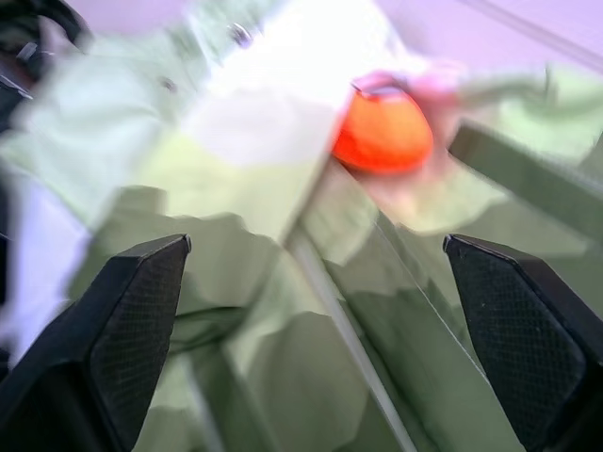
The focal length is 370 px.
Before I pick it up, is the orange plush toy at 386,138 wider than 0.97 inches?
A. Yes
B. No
A. Yes
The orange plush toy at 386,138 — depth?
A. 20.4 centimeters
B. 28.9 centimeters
A. 20.4 centimeters
